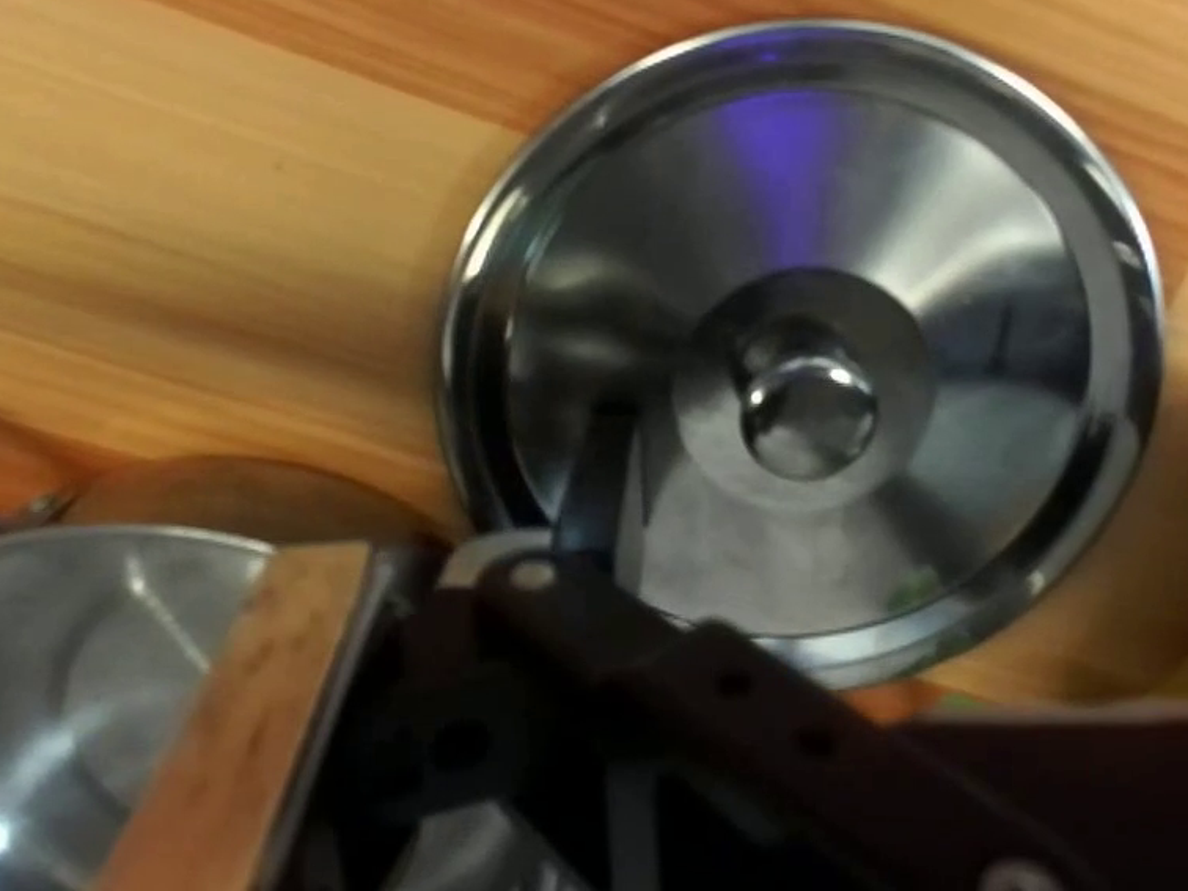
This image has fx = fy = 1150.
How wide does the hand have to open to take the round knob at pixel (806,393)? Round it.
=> 2 cm.
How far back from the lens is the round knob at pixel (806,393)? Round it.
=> 15 cm.
